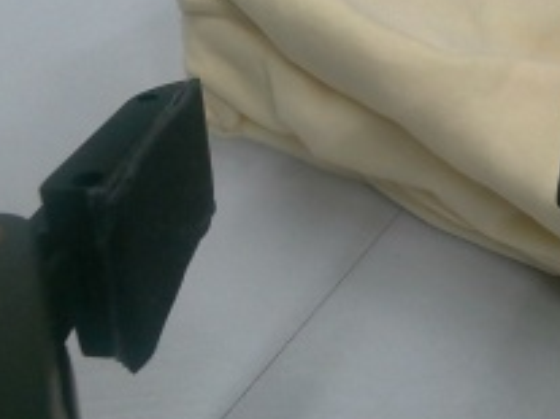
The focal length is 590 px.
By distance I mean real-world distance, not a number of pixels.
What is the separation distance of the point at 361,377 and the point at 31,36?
16.8 centimetres

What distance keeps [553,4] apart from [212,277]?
141 millimetres

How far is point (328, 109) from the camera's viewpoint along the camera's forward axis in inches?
6.78

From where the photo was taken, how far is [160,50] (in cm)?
22.3

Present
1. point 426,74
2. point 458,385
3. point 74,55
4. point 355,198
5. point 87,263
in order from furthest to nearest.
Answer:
point 74,55
point 355,198
point 458,385
point 426,74
point 87,263

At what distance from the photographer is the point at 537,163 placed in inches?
5.61

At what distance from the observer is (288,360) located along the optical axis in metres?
0.170

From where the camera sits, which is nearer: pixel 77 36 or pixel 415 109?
pixel 415 109

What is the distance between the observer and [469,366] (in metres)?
0.172

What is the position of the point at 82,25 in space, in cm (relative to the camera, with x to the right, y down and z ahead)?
(-7.4, -7.0, 22.6)

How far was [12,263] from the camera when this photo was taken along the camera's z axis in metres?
0.074

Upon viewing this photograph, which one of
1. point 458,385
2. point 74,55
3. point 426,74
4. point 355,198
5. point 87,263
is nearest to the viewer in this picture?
point 87,263

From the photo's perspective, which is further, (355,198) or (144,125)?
(355,198)

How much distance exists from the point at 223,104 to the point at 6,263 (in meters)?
0.127

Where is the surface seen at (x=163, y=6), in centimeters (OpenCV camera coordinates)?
(-4.5, -8.1, 23.4)

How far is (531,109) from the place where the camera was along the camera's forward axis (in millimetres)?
146

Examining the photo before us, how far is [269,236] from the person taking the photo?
0.189 metres

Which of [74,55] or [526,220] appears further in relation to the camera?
[74,55]

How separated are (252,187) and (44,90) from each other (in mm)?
81

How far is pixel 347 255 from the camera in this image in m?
0.187

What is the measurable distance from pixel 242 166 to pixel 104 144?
0.373 ft

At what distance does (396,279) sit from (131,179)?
120mm

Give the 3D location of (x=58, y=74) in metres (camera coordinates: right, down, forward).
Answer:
(-0.078, -0.048, 0.214)
